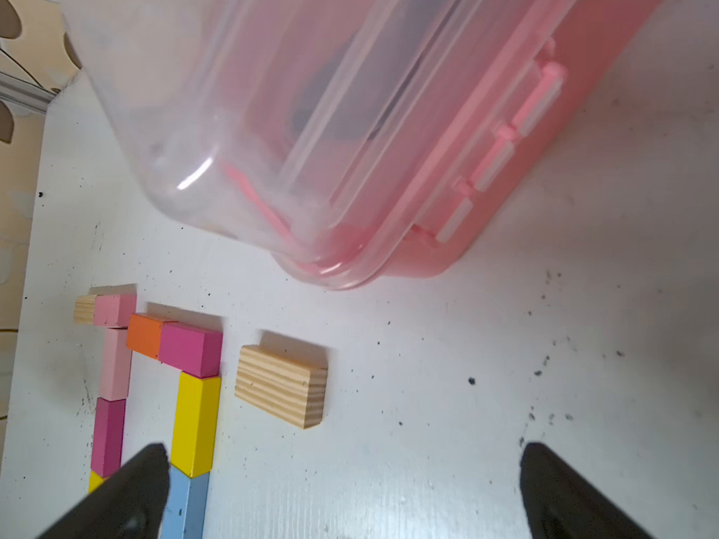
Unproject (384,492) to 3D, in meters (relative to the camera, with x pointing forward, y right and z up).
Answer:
(0.171, 0.012, -0.098)

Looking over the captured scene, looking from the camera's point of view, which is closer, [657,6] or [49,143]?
[657,6]

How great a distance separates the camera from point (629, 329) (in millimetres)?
128

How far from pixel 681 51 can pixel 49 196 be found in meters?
0.713

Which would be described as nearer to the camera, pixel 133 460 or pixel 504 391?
pixel 133 460

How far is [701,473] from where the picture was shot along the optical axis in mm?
116

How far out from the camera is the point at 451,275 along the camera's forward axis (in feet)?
0.535

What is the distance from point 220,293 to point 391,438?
15.5cm

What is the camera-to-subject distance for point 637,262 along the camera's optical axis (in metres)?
0.129

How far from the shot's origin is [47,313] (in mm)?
475

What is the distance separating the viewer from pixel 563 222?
0.142m

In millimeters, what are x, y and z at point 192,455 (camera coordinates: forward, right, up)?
(232, -111, -115)

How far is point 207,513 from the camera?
238 millimetres

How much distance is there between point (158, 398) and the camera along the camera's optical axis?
0.938 ft

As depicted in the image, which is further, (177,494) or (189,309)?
(189,309)

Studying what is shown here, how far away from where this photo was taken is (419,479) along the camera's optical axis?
16.2cm

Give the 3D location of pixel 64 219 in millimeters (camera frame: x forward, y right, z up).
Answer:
(471, -410, 65)

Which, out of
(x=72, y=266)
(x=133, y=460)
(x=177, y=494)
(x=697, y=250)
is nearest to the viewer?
(x=133, y=460)

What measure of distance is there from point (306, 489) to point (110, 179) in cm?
38.0

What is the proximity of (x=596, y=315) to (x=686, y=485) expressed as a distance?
53mm

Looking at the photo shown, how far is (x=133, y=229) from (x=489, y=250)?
0.338 m

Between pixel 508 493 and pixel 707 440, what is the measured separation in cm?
6.5

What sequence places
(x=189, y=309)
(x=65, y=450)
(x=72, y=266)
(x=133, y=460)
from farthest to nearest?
(x=72, y=266) → (x=65, y=450) → (x=189, y=309) → (x=133, y=460)
